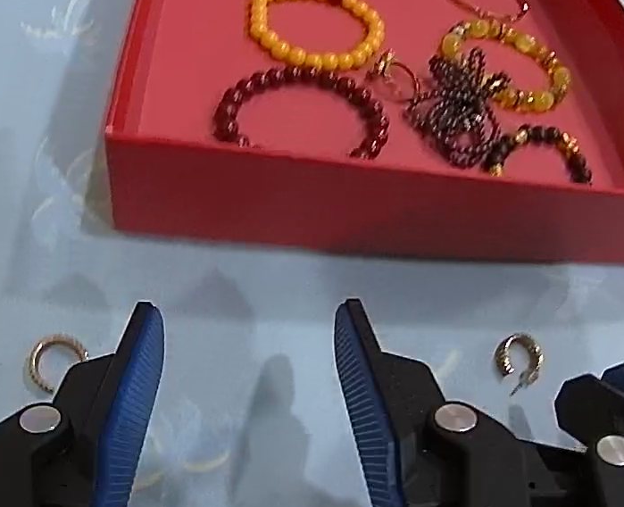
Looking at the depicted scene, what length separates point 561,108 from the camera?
25.5cm

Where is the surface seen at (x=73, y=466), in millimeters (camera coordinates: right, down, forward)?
(-34, 33, 72)

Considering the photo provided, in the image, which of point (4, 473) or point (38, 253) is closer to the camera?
point (4, 473)

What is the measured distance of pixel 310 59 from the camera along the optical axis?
0.22m

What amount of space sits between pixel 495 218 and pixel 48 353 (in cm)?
14.0

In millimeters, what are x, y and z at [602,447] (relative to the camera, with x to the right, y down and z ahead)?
(46, 32, 74)

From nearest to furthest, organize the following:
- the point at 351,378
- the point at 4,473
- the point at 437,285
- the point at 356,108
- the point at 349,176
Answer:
1. the point at 4,473
2. the point at 351,378
3. the point at 349,176
4. the point at 437,285
5. the point at 356,108

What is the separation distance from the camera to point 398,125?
218mm

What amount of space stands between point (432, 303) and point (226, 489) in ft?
0.30

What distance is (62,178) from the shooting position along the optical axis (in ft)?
0.55

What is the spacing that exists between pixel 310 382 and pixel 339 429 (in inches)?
0.66

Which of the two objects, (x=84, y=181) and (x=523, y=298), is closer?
(x=84, y=181)

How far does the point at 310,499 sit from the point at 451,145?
14.3 centimetres

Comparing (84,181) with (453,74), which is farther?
(453,74)

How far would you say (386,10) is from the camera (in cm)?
25.8

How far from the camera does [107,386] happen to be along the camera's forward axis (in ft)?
0.29

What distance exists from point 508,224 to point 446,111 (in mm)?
71

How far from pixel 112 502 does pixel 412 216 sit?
118mm

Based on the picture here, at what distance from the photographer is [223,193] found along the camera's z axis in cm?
14.6

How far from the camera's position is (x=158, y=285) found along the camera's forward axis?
0.16 m

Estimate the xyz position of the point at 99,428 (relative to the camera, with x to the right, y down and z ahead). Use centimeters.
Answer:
(-3.2, 2.8, 7.9)

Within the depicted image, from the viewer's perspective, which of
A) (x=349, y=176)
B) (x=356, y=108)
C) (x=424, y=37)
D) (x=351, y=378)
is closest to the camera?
(x=351, y=378)

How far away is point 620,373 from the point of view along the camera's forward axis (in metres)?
0.16
